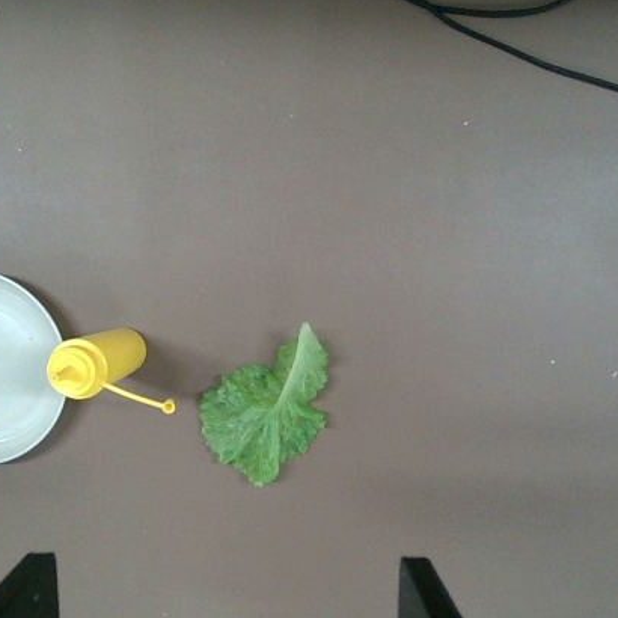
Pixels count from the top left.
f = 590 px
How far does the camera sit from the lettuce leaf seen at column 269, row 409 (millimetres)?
Approx. 580 mm
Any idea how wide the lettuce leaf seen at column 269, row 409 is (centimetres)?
Approx. 14.1 cm
